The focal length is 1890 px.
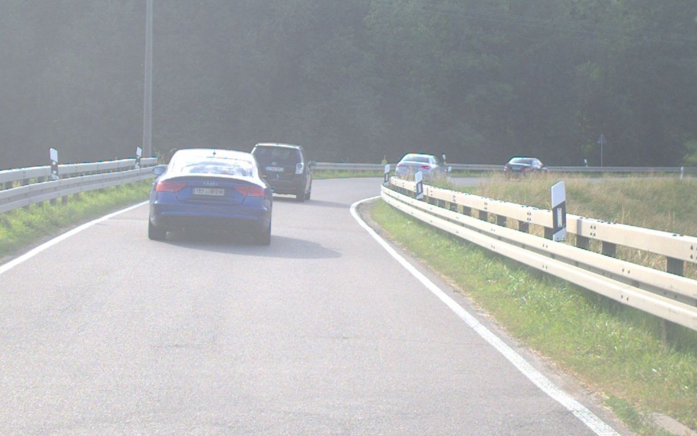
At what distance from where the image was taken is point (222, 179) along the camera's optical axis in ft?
87.4

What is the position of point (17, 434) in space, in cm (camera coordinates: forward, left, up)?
(930, 163, -106)

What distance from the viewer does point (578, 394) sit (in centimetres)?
1160

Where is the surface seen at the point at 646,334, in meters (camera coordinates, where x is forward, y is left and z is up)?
(13.92, -2.18, -0.84)

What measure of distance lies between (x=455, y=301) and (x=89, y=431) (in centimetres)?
875

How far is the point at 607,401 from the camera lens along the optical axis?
11264 millimetres

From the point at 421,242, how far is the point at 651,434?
18274 mm

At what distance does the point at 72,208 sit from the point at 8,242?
815 centimetres

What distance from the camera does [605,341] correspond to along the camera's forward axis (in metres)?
14.1

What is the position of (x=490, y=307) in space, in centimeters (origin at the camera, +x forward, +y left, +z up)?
(1744, -131, -82)

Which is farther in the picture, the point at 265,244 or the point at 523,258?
the point at 265,244

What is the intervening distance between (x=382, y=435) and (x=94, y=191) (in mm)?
27900

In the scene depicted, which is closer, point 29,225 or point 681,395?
point 681,395

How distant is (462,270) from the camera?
73.5 feet

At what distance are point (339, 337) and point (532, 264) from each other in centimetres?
665

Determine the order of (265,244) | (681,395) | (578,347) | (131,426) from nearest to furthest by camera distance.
1. (131,426)
2. (681,395)
3. (578,347)
4. (265,244)

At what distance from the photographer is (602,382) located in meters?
12.2

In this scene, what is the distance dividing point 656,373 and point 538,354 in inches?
72.7

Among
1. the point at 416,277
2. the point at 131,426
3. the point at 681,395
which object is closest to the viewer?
the point at 131,426

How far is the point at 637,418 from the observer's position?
1059cm

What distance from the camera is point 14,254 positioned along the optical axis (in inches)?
836

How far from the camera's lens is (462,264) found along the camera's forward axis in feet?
76.2

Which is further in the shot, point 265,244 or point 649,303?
point 265,244
